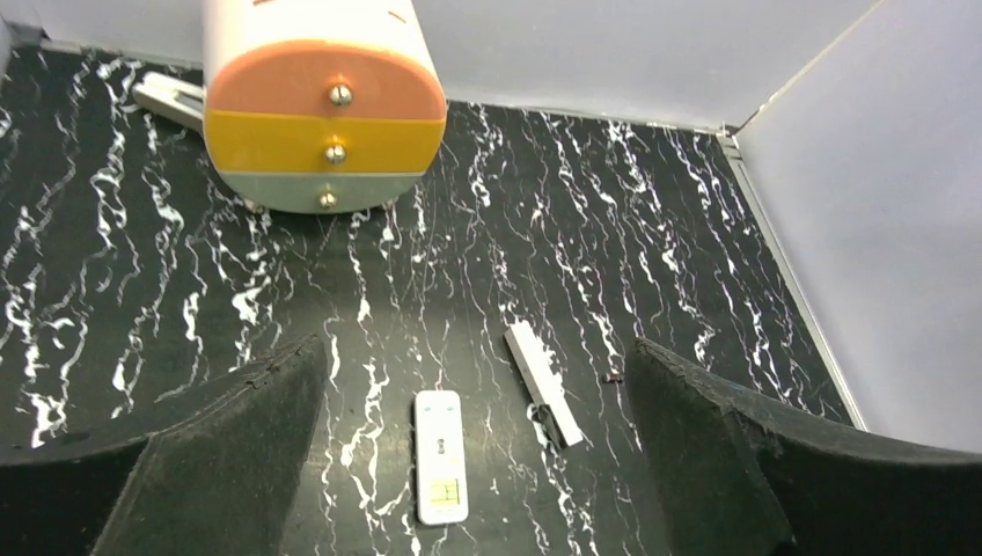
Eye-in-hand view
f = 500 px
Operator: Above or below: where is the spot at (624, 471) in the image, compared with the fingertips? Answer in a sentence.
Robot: The spot at (624, 471) appears below the fingertips in the image.
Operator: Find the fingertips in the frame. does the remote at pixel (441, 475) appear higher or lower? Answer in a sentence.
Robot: The remote at pixel (441, 475) is lower in the frame.
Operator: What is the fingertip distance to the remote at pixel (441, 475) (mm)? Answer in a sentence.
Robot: The fingertips are 399 millimeters from the remote at pixel (441, 475).
